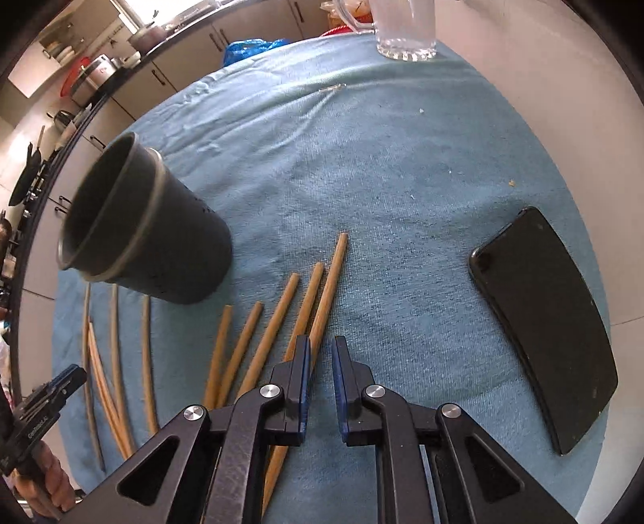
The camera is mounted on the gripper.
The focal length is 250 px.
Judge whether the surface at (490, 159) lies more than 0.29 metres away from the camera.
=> No
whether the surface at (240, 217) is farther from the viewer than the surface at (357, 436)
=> Yes
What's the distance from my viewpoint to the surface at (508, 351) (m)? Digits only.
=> 0.106
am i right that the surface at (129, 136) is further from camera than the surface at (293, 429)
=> Yes
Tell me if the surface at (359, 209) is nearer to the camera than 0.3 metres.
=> Yes
